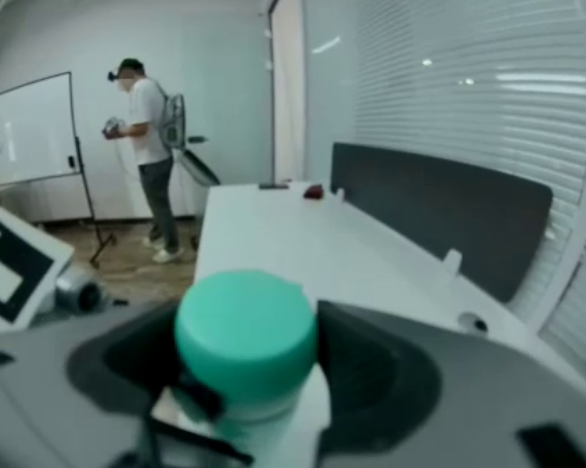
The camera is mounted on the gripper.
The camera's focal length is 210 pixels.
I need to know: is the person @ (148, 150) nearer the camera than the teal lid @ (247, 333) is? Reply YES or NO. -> NO
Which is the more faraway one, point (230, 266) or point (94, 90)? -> point (94, 90)
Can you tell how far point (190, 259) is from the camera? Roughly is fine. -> 1.8 meters
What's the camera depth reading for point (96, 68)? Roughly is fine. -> 1.2 meters
